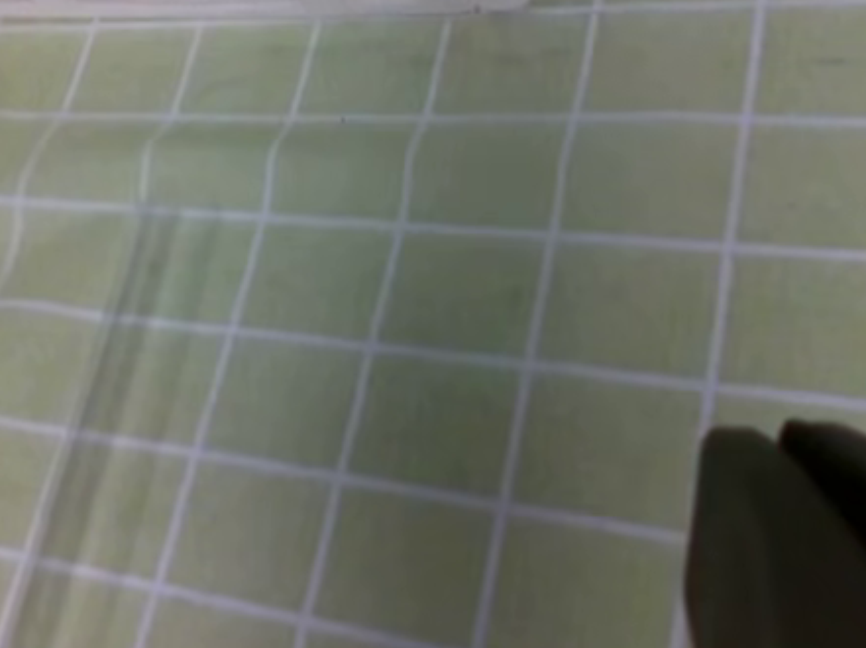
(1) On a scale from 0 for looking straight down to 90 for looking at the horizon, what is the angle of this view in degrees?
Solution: 28°
